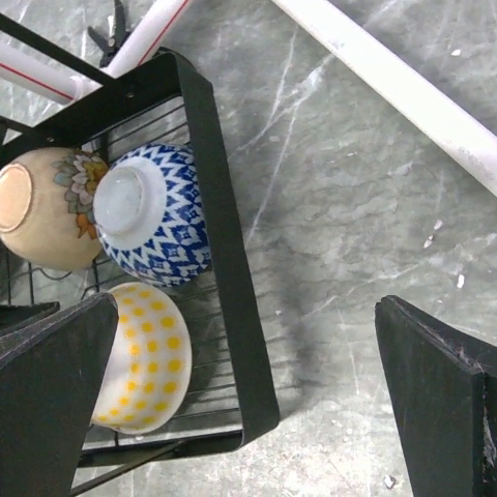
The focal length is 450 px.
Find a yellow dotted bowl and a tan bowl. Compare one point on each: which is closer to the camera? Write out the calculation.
Yellow dotted bowl: at (146, 378), depth: about 30.2 cm
Tan bowl: at (39, 202), depth: about 35.2 cm
Compare the depths: 30.2 < 35.2
Closer: yellow dotted bowl
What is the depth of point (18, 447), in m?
0.091
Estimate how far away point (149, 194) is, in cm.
30.6
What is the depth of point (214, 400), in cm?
35.6
